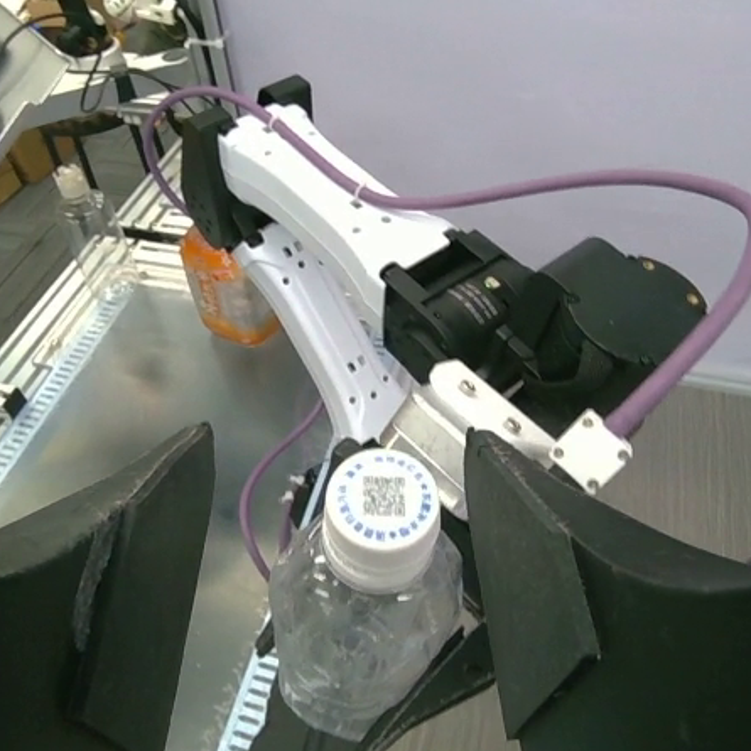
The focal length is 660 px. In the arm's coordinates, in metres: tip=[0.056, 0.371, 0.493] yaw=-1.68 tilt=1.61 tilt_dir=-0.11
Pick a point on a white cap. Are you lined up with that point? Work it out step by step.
White cap: at (380, 505)
Where the gripper would land if lowered vertically: (342, 499)
Gap right in the image ~ 0.009 m
Gap up in the image ~ -0.002 m
Image right, in the arm's axes = (cos(yaw), sin(yaw)) = (cos(-1.68), sin(-1.68)) = (-0.109, -0.994)
Image up, in the arm's axes = (-sin(yaw), cos(yaw)) = (0.994, -0.109)
Move = gap right * image right + gap up * image up = 0.009 * (-0.109, -0.994) + (-0.002) * (0.994, -0.109) = (-0.003, -0.009) m
New position = tip + move = (0.056, 0.371) + (-0.003, -0.009) = (0.053, 0.362) m
Distance to move = sqrt((-0.003)**2 + (-0.009)**2) = 0.009 m
Lined up (within 0.02 m)? 0.009 < 0.02, so yes
